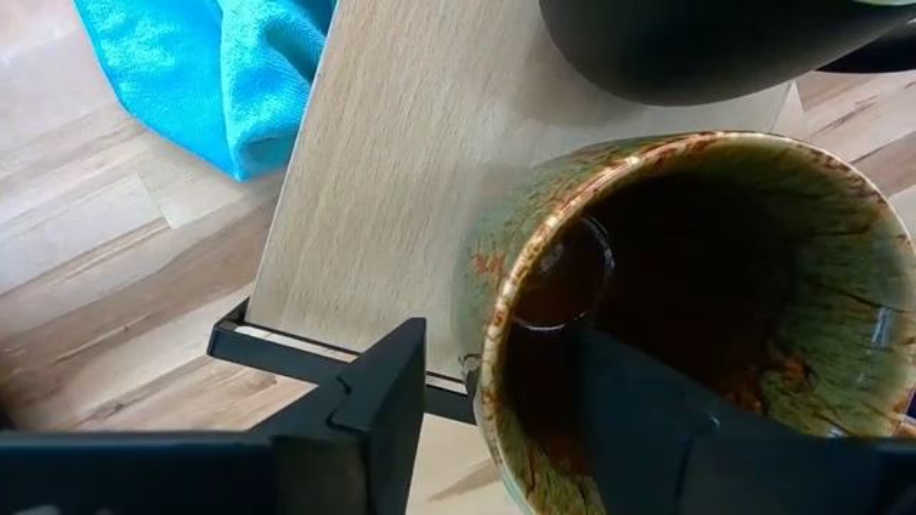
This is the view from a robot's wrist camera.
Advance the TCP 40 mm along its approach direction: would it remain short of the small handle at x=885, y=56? yes
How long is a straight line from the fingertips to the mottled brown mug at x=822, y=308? 6.9 cm
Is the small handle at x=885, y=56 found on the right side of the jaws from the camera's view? yes
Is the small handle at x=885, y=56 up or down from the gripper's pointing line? up
